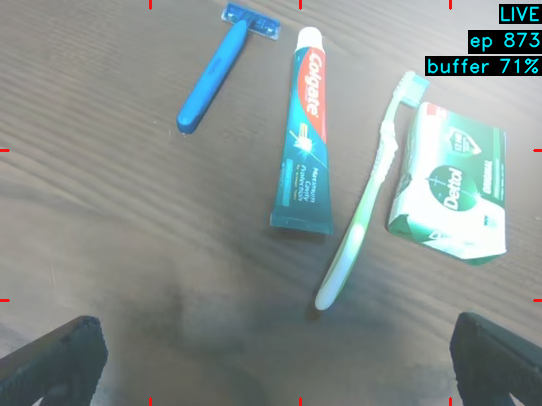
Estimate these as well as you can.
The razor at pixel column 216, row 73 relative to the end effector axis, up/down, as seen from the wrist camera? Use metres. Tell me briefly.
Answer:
0.045 meters up relative to the gripper axis.
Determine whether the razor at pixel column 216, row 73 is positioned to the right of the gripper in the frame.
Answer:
No.
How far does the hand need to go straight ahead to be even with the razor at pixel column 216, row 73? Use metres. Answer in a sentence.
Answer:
I'd say 0.168 meters.
